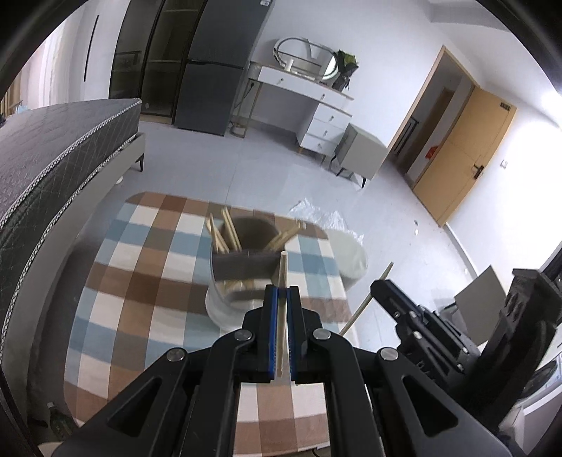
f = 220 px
| farther of the checked tablecloth at (141, 281) and pixel (447, 329) | The checked tablecloth at (141, 281) |
| depth at pixel (161, 251) | 41 cm |
| spatial distance the checked tablecloth at (141, 281) to pixel (358, 103) | 248 cm |
| pixel (358, 103) camera depth | 192 cm |
| range to pixel (298, 80) | 142 cm |
| pixel (459, 177) ↔ pixel (447, 329) distance | 301 cm |
